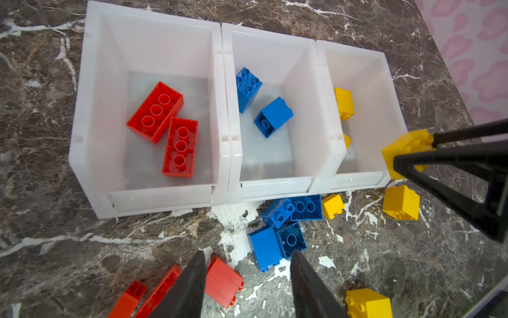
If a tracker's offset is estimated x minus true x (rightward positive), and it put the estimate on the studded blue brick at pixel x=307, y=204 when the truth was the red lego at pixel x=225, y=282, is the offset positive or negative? Positive
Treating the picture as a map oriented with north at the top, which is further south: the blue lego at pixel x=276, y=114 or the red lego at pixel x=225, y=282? The red lego
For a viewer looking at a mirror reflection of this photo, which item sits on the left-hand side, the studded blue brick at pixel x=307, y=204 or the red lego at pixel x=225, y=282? The studded blue brick
